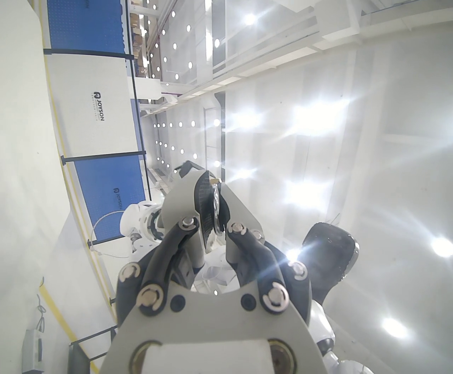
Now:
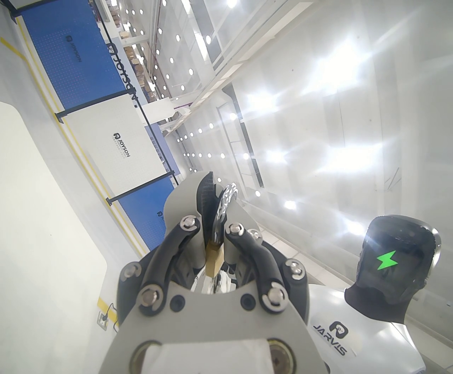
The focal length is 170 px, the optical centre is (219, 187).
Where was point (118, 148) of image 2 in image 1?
[94, 108]
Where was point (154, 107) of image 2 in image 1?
[141, 83]
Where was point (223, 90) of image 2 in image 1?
[215, 95]
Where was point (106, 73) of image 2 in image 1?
[109, 30]
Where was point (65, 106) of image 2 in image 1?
[53, 44]
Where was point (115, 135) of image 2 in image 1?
[95, 94]
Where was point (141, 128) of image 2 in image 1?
[127, 98]
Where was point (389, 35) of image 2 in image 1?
[365, 103]
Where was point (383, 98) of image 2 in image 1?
[343, 152]
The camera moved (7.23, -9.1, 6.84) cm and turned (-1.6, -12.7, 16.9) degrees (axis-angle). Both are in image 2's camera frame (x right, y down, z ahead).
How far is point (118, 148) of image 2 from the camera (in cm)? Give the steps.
Match in image 1: (94, 108)
Lens distortion: too large to triangulate
Depth ≈ 266.5 cm
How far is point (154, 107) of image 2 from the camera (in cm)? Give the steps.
Match in image 1: (141, 83)
Lens distortion: small
Corrected for the turn = (141, 83) rotated by (1.6, 12.7, -16.9) degrees = (157, 106)
Disparity in x = 157 − 154 = 3 px, too small to triangulate
Depth ≈ 725.9 cm
